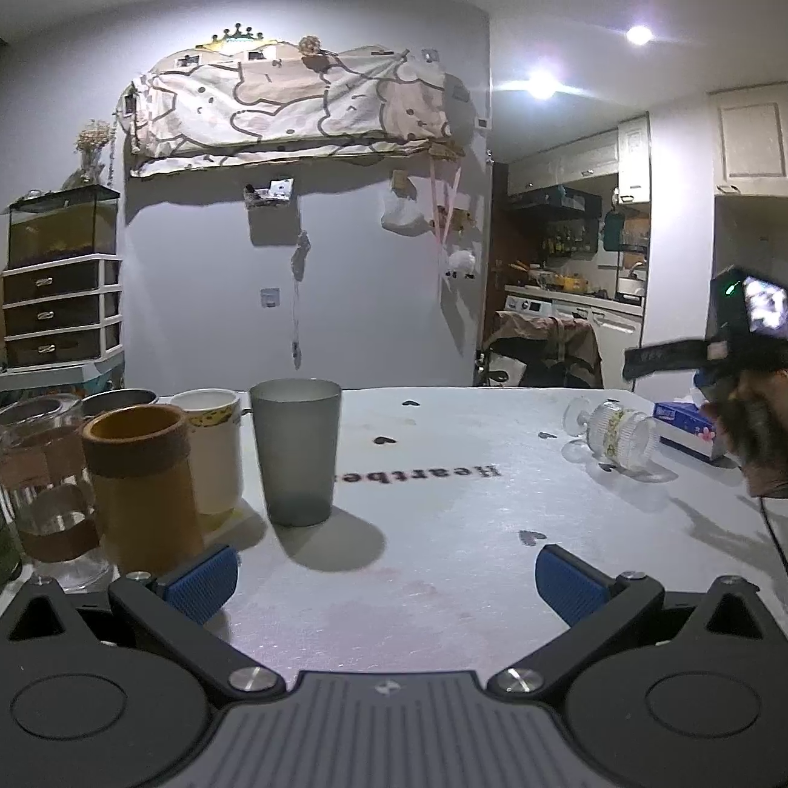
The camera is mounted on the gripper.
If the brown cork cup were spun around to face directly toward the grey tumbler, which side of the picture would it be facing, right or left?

Right.

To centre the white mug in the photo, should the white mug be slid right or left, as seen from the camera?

Right.

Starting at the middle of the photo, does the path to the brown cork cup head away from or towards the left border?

Towards.

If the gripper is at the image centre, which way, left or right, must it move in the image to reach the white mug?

Left.

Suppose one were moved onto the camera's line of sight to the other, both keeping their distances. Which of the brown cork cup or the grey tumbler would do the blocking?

The brown cork cup.

